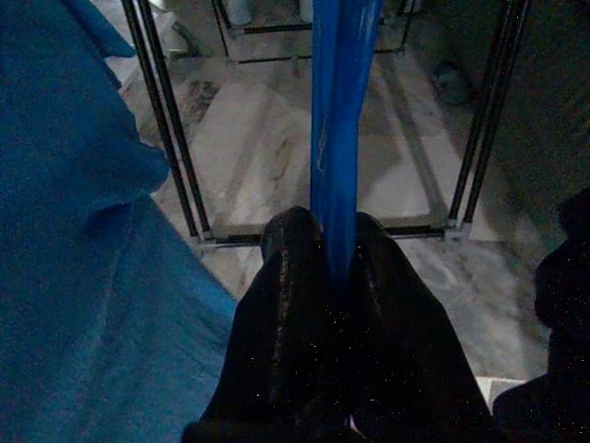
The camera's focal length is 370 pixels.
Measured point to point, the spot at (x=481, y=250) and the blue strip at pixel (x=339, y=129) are 87.9 centimetres apart.
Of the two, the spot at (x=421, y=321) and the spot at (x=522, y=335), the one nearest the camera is the spot at (x=421, y=321).
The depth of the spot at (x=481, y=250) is 83.6 centimetres.
